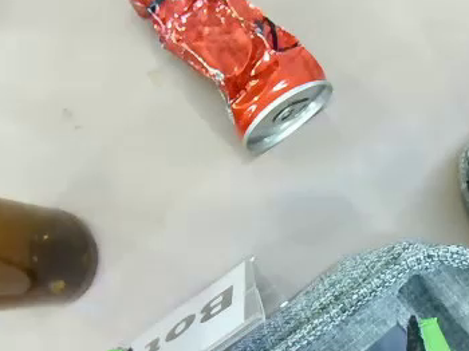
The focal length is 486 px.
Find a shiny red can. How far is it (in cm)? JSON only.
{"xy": [225, 38], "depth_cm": 22.2}
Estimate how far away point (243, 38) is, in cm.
21.9
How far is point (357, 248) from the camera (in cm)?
24.3
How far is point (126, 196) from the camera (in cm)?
26.4
